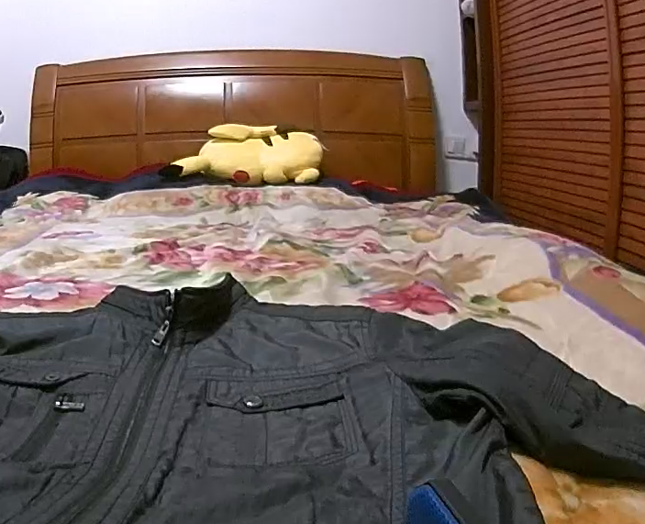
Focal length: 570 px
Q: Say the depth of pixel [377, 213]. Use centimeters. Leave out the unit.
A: 136
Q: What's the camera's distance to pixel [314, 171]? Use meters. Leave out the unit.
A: 1.67
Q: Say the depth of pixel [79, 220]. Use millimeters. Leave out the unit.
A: 1292
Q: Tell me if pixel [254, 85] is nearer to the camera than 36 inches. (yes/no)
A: no
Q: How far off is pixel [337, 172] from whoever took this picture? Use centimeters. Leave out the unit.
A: 188
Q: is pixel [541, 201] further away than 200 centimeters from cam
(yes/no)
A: no
